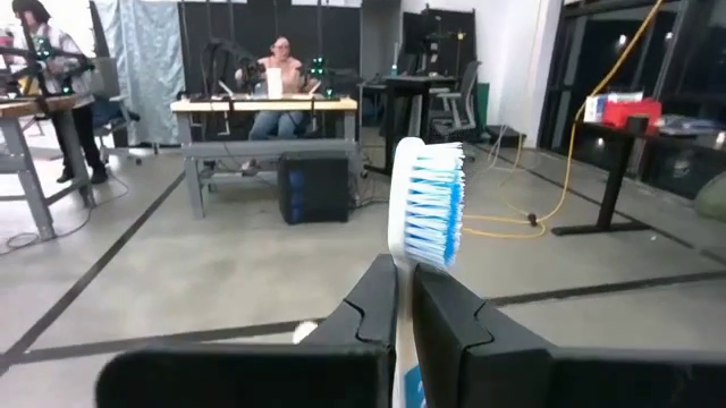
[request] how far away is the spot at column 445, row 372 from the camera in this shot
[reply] About 2.7 in.
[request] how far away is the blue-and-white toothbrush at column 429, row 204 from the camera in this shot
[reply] About 3.5 in.
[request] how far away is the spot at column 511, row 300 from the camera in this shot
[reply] About 74.6 in.
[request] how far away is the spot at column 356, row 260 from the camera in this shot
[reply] About 88.0 in.
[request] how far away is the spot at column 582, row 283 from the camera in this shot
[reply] About 80.7 in.
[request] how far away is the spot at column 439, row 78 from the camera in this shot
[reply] About 129.6 in.
